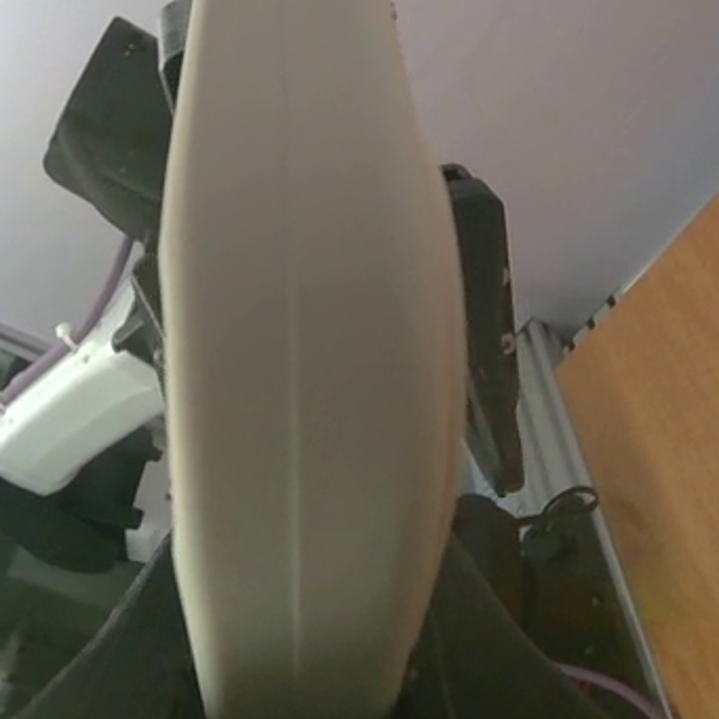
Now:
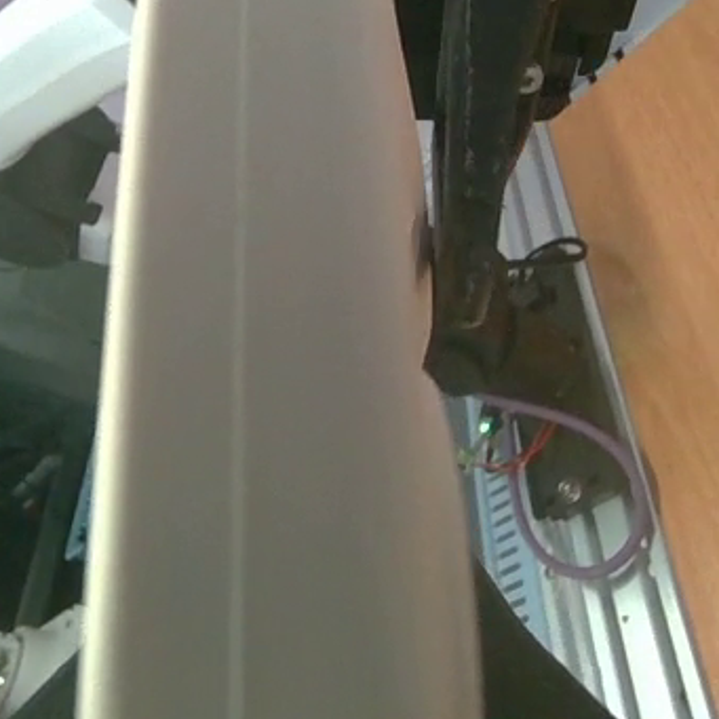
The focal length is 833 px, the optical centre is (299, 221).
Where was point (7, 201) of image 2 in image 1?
[61, 516]
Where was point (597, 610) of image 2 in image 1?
out of view
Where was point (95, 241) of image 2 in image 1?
[140, 542]
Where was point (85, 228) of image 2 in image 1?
[130, 533]
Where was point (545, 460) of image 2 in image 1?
out of view
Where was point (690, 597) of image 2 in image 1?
out of view
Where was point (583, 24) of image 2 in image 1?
moved
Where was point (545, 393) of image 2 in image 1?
[574, 650]
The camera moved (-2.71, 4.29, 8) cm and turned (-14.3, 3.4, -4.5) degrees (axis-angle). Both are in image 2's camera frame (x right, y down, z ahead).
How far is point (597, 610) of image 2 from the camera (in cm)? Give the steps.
In image 1: out of view, so can't triangulate
Depth ≈ 47.0 cm
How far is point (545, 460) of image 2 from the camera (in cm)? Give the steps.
In image 1: out of view, so can't triangulate
Depth ≈ 53.8 cm
